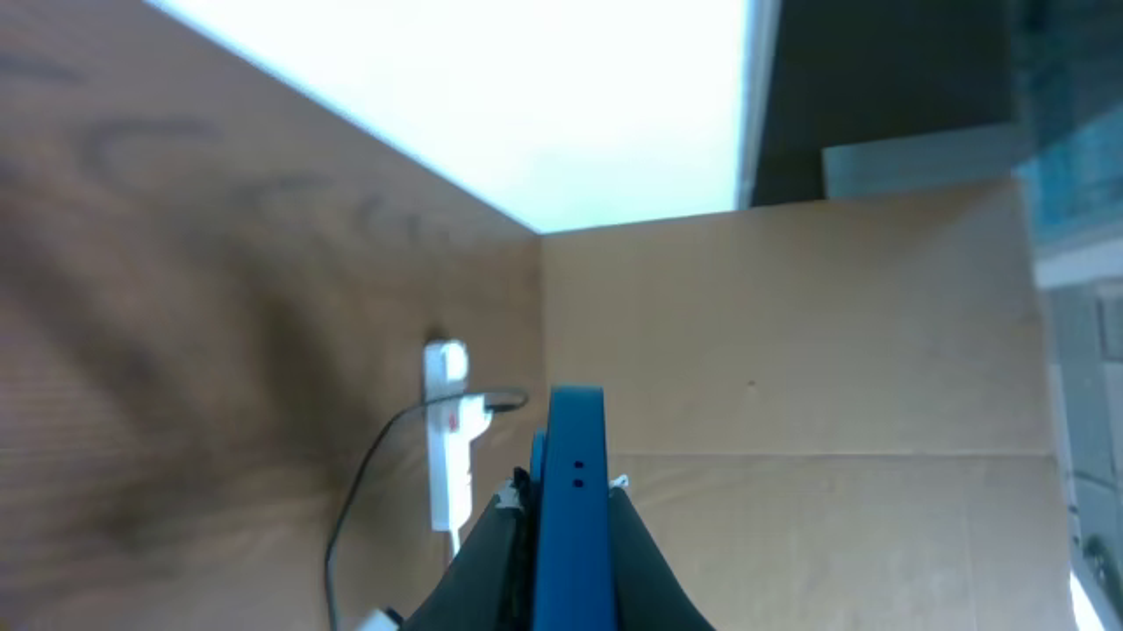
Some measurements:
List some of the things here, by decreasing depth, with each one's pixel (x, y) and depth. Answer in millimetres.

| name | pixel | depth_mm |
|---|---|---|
| brown cardboard panel | [757, 542] | 924 |
| brown cardboard panel | [899, 325] | 883 |
| white power strip | [451, 426] | 608 |
| brown cardboard panel | [218, 288] | 381 |

